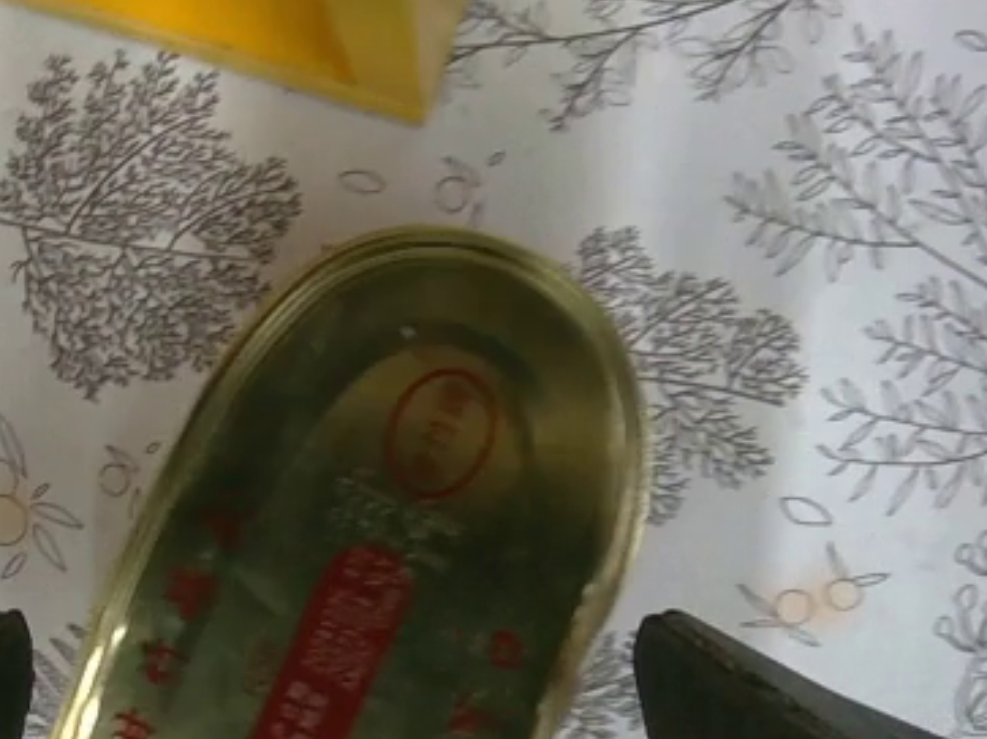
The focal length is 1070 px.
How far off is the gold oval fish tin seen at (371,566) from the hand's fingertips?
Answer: Approximately 0.012 m.
